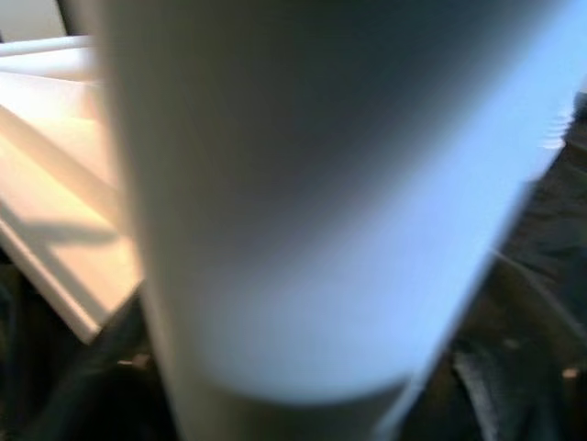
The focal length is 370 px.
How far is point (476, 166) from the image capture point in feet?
0.181

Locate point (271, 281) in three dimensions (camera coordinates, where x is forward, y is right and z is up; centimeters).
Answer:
(6.0, -0.3, -1.0)

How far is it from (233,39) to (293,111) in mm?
12

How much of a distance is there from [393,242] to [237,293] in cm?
2.7

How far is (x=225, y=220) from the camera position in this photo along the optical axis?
0.179 feet

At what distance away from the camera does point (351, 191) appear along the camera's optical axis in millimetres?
52

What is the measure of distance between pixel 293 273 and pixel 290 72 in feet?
0.100

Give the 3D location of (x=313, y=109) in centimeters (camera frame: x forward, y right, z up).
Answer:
(4.9, 0.3, 1.4)

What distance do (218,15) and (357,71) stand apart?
0.017 metres

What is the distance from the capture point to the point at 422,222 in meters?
0.055

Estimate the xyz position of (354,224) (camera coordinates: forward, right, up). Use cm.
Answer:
(5.3, 0.9, -0.1)

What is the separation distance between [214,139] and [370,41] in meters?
0.022

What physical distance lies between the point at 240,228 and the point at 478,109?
0.124 feet

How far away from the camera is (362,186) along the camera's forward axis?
0.051 metres

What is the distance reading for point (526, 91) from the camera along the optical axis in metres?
0.068

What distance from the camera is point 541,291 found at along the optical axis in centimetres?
5.8

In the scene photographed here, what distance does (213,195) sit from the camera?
0.051m

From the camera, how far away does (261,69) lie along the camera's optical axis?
0.145 ft
